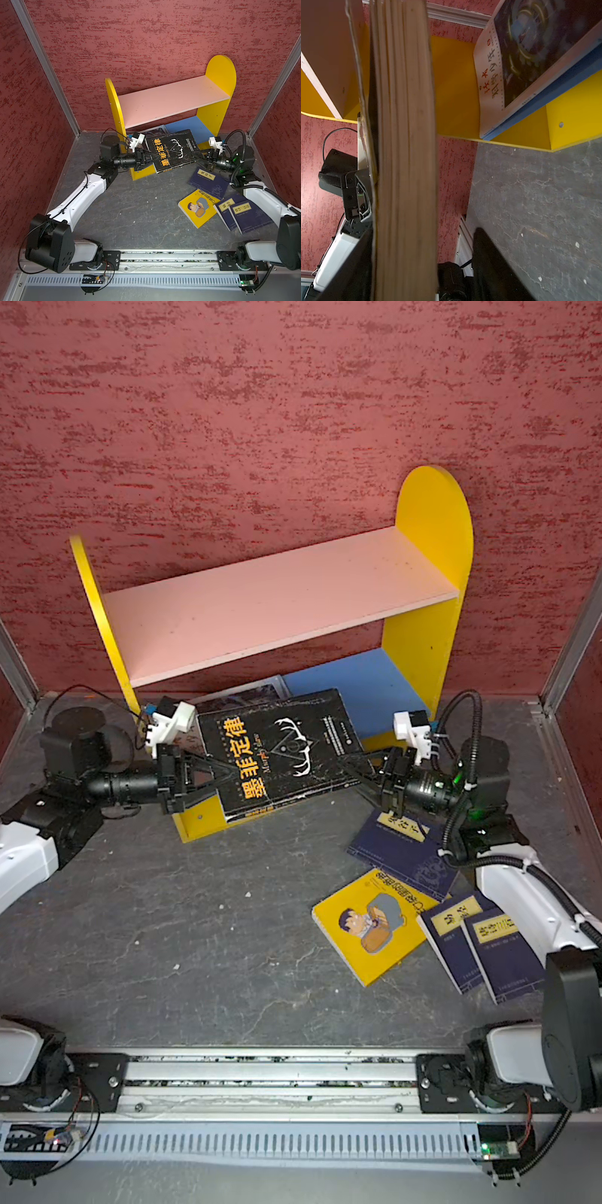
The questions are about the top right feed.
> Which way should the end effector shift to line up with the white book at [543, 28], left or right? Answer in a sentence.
To reach the white book at [543, 28], the hand has to go right.
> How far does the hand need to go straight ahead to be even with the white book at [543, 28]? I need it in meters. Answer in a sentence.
In the gripper's forward direction, the gap from the tips to the white book at [543, 28] measures 0.184 meters.
